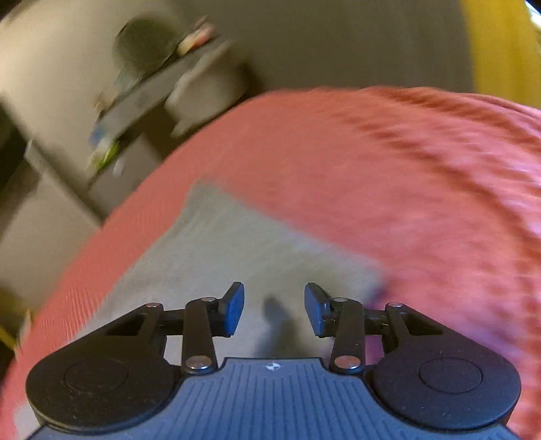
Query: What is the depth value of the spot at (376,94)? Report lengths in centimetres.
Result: 34 cm
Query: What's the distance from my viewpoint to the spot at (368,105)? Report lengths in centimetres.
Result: 30 cm
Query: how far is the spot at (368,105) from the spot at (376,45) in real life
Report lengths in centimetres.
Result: 64 cm
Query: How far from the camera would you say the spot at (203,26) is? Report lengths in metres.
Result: 1.17 m
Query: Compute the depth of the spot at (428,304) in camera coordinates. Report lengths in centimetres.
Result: 12 cm
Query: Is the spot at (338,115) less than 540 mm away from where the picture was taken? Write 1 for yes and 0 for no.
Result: 1
